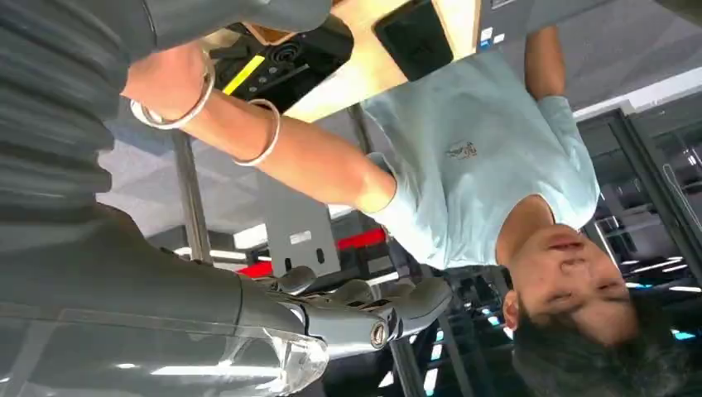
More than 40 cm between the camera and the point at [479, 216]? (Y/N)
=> Y
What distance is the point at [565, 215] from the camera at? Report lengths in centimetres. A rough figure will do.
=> 63
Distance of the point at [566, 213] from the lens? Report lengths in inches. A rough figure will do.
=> 25
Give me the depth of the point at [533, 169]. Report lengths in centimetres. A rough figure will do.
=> 63
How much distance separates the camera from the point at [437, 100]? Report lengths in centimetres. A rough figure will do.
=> 69
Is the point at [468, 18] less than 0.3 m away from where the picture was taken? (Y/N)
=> N
